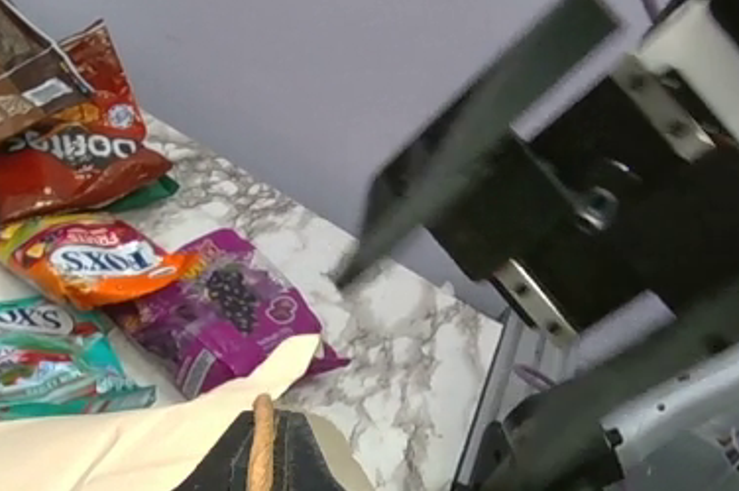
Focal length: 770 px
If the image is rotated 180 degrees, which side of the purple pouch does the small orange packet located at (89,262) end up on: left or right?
right
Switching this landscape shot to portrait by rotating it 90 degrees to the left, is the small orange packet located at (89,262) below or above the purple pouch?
below
